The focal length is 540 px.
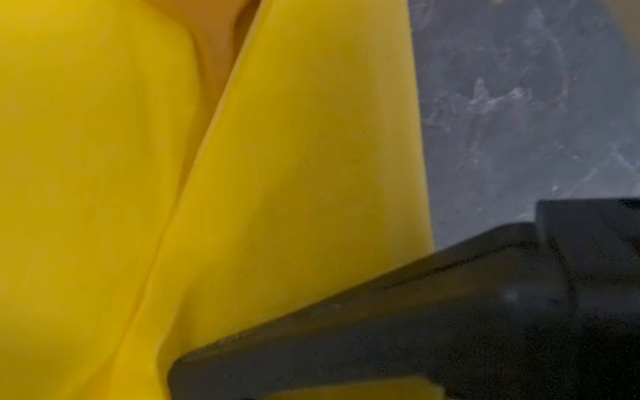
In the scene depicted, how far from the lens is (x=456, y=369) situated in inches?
3.32

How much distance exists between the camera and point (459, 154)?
0.550 ft

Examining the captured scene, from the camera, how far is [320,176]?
0.128 meters

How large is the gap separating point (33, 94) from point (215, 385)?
6.9cm

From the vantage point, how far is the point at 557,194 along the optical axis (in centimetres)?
19.0

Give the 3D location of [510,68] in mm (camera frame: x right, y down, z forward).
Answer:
(48, -32, 174)

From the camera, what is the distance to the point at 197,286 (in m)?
0.121

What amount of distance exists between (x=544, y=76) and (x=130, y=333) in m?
0.135

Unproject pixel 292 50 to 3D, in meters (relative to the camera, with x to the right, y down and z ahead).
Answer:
(-0.007, -0.029, 0.121)

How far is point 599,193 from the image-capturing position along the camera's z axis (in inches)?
7.89

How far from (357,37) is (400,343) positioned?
0.065 meters

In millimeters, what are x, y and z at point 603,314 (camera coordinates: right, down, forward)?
(33, 14, 77)

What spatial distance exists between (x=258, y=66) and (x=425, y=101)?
0.056m

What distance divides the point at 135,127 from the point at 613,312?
8.7 centimetres

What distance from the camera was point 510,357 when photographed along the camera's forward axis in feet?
0.262

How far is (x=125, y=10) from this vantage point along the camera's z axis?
11.2 centimetres

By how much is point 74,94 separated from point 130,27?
18 mm

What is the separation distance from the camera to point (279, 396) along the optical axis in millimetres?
123
